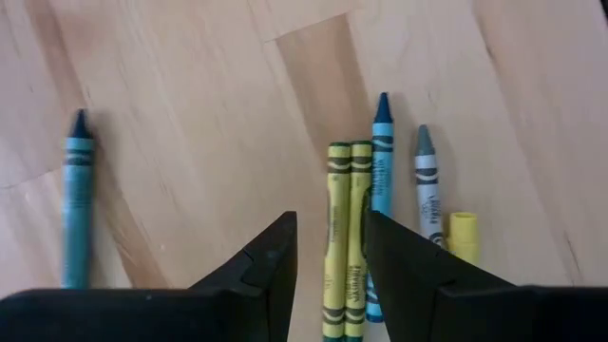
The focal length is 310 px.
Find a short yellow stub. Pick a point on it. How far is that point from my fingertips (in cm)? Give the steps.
Where the fingertips would meet: pixel (334, 227), depth ≈ 11.0 cm
Short yellow stub: pixel (464, 234), depth ≈ 12.1 cm
Forward = object depth - fingertip depth = 12.1 - 11.0 = 1.1 cm
Right of the fingertips ≈ 5.2 cm
Down from the fingertips ≈ 0.5 cm
Total distance = sqrt(forward^2 + right^2 + down^2) = sqrt(1.1^2 + 5.2^2 + 0.5^2) = 5.3 cm
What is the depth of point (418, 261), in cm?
6.8
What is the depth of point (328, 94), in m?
0.128
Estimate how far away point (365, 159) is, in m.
0.121
